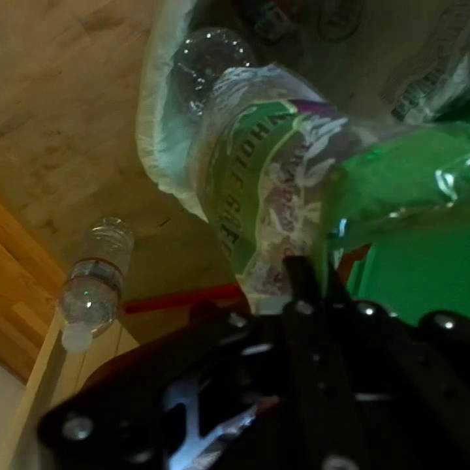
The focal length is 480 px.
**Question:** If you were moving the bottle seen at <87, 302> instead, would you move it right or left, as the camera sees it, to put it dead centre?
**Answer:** right

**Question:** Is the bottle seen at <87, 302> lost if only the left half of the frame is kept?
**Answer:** no

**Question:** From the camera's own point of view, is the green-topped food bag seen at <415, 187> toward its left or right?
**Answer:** right

